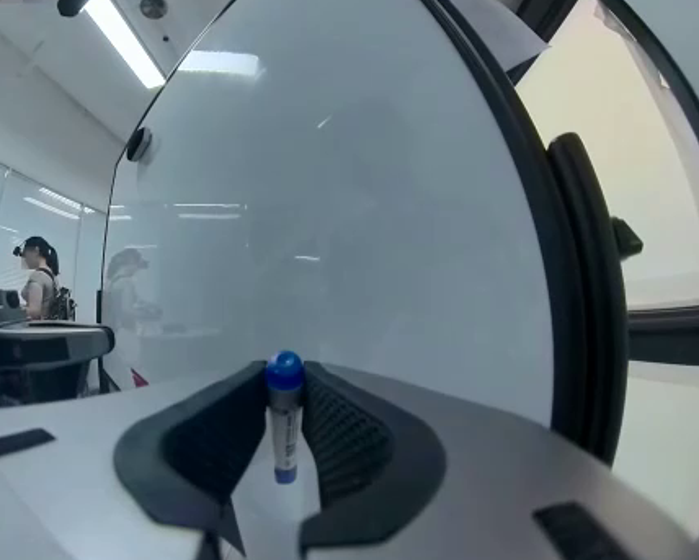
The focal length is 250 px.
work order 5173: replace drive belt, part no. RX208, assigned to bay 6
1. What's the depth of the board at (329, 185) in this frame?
~19.3 cm
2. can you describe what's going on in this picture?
a black gripper is holding a marker upright in front of a big, glossy whiteboard with a dark frame. off to the left, a person with a dark ponytail and a headset is standing in a bright room with ceiling lights.
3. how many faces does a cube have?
six
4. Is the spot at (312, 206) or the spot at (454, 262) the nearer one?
The spot at (454, 262)
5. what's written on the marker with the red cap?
the marker's cap is actually blue, and the writing on it is too blurry to read.
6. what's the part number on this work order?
RX208
